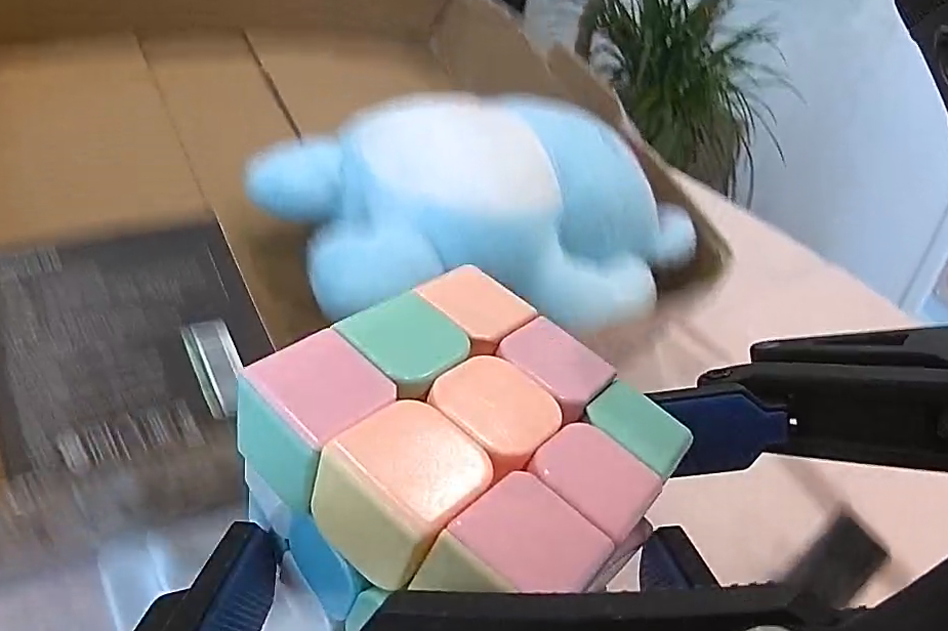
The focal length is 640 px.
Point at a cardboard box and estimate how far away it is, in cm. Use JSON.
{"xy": [92, 86], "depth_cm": 31.5}
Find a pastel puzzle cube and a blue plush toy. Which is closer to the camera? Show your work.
Pastel puzzle cube: at (315, 387), depth ≈ 11.0 cm
Blue plush toy: at (520, 188), depth ≈ 27.1 cm
Compare the depths: 11.0 < 27.1
Closer: pastel puzzle cube
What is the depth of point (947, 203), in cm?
139.6
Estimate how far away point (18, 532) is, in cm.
14.1
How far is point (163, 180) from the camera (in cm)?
29.5
